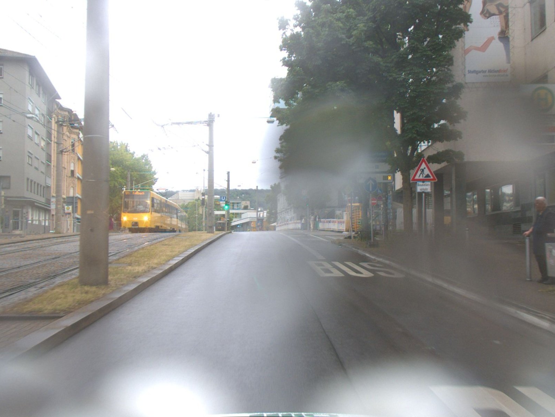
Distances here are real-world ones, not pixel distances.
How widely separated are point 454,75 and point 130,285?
17566mm

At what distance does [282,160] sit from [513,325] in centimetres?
6326

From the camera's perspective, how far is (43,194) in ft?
218

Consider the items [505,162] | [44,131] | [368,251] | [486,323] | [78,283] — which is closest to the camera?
[486,323]

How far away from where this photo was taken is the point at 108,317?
748 cm

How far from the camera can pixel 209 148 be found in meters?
37.6

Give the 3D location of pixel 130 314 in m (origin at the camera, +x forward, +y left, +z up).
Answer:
(7.76, 2.05, -1.40)

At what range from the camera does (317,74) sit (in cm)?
1922

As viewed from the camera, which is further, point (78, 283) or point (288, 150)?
point (288, 150)

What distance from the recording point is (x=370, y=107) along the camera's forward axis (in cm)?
2037

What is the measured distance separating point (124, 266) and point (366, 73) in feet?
35.1

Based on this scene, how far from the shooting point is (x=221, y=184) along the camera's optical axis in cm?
6516

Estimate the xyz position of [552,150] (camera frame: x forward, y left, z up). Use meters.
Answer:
(20.80, -10.11, 2.04)

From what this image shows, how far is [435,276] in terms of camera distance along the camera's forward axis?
12548 mm

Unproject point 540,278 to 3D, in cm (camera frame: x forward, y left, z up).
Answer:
(1074, -498, -126)

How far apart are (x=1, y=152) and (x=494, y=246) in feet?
168

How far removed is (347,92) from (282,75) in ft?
12.1

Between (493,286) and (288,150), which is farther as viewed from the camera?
(288,150)

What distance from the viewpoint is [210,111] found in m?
37.4

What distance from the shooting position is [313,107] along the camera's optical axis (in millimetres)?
19711

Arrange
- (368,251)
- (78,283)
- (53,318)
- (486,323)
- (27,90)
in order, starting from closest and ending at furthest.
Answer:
1. (53,318)
2. (486,323)
3. (78,283)
4. (368,251)
5. (27,90)

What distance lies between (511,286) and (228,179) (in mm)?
56447

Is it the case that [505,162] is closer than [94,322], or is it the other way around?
[94,322]
